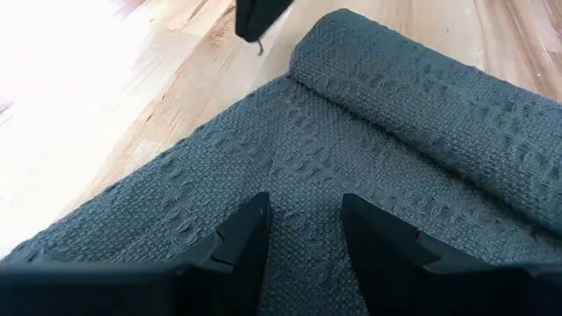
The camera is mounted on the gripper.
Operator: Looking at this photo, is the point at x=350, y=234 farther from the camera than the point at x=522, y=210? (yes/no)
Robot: no
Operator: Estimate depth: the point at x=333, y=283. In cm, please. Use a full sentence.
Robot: From the lens, the point at x=333, y=283 is about 10.2 centimetres away.
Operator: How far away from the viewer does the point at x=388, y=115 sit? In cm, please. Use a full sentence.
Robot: Seen from the camera, the point at x=388, y=115 lies at a depth of 13.0 centimetres.
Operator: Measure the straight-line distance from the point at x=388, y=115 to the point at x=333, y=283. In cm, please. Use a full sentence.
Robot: Taking depth into account, the point at x=388, y=115 and the point at x=333, y=283 are 7.7 centimetres apart.
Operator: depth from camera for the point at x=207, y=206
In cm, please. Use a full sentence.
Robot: The point at x=207, y=206 lies at roughly 11.1 centimetres from the camera.
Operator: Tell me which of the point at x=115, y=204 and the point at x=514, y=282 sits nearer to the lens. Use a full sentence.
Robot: Checking the point at x=115, y=204 against the point at x=514, y=282, the one with less depth is the point at x=514, y=282.
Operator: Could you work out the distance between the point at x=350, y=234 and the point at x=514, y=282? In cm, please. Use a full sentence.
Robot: The point at x=350, y=234 and the point at x=514, y=282 are 5.9 centimetres apart.
